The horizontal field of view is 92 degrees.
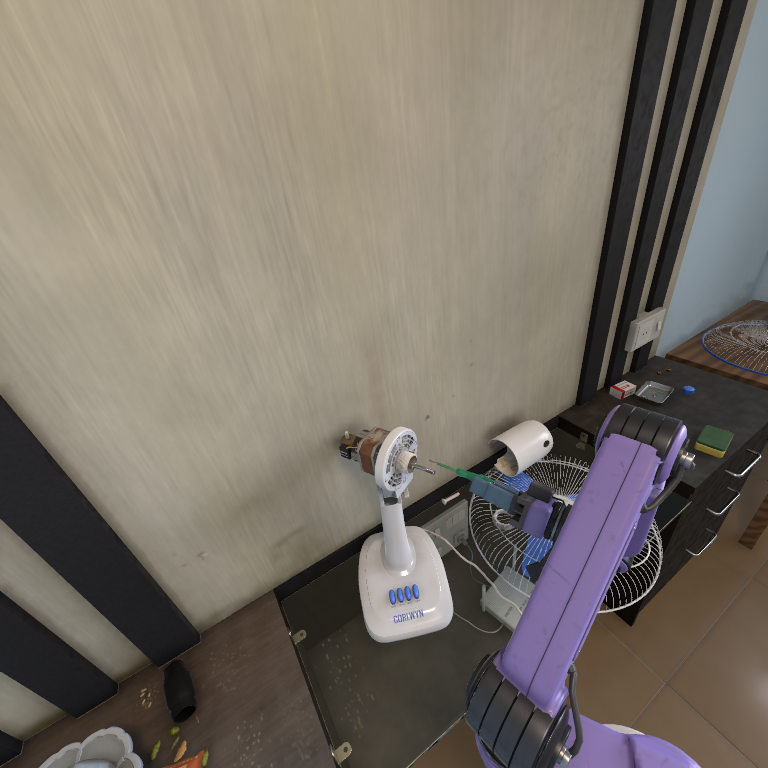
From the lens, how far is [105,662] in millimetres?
728

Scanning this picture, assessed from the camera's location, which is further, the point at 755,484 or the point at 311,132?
the point at 755,484

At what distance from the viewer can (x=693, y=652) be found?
1.28m

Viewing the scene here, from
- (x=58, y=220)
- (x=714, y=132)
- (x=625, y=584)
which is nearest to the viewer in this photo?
(x=58, y=220)

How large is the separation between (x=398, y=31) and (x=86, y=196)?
49.7 centimetres

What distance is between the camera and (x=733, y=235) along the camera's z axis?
1.47m

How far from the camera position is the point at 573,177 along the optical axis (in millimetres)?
864

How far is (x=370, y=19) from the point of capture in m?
0.53

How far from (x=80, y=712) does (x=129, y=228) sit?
0.91 m

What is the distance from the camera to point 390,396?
84.0 centimetres

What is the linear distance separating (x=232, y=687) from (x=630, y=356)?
5.123 ft

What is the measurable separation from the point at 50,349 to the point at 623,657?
5.946 ft

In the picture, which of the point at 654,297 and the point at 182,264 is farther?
the point at 654,297

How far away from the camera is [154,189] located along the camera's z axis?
48.0cm

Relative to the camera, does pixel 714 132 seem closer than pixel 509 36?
No

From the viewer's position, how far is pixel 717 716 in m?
1.14

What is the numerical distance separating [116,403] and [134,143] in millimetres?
353

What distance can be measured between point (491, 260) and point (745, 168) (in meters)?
1.23

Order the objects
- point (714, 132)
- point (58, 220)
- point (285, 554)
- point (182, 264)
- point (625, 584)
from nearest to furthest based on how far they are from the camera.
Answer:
point (58, 220) < point (182, 264) < point (285, 554) < point (714, 132) < point (625, 584)

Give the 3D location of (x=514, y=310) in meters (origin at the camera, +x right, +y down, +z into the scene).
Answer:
(0.333, -0.187, 0.943)

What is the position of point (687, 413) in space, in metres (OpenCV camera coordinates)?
(0.984, 0.096, 1.200)

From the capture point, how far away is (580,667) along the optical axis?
1287 mm

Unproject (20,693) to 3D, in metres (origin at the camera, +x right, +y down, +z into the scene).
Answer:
(-0.650, 0.553, 0.662)
